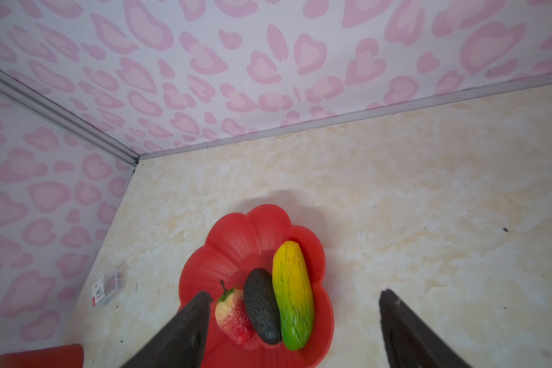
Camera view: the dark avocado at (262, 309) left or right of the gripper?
left
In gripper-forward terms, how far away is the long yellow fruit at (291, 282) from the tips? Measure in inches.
4.9
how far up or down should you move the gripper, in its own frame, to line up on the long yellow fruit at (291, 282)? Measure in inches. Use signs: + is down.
5.6
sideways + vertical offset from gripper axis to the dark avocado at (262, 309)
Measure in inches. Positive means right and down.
[-1.5, 7.0]
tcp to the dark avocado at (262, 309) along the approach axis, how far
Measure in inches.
4.5
